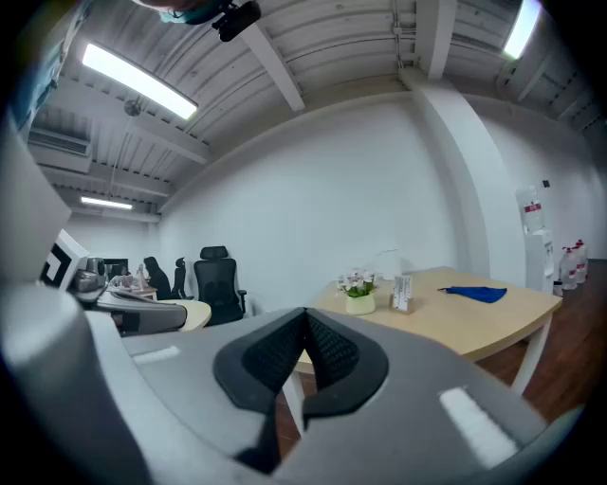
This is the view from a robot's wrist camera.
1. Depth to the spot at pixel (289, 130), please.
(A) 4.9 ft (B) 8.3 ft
A
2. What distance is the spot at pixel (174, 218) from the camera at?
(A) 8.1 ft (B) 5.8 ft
A
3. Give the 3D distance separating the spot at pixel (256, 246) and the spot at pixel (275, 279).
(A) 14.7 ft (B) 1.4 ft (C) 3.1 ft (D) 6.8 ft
B
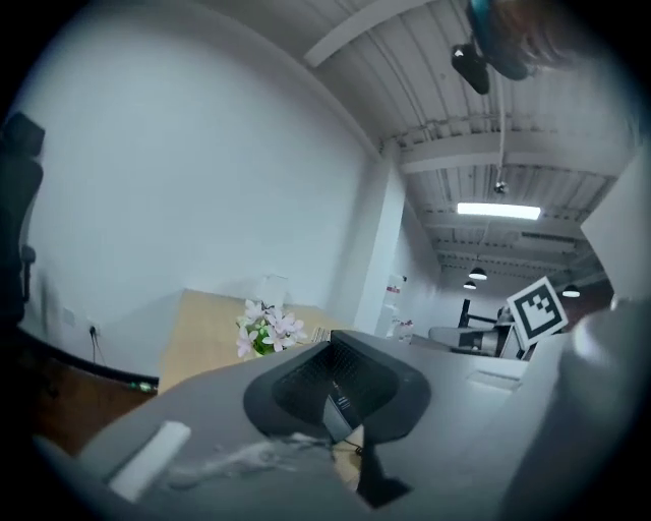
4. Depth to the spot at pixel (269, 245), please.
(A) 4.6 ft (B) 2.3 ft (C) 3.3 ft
C
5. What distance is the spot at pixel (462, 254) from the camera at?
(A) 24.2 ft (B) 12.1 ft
B
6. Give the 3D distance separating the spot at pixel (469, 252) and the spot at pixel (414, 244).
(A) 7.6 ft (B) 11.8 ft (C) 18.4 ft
A
